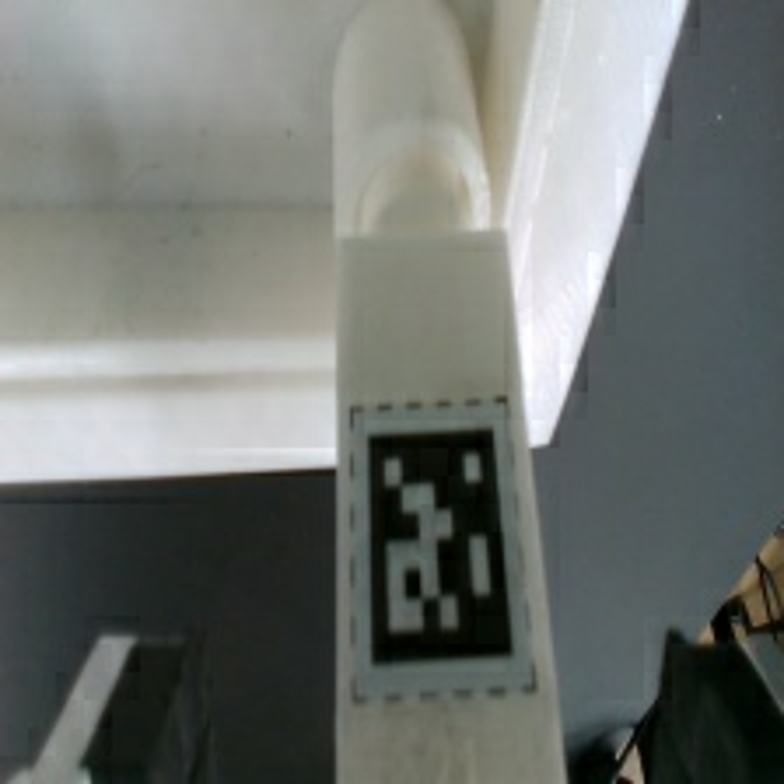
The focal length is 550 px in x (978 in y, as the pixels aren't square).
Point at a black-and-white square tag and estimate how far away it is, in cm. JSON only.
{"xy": [439, 600], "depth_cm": 8.1}
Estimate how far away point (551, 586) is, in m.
0.264
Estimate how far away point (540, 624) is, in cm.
8.0
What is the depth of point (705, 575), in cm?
27.6
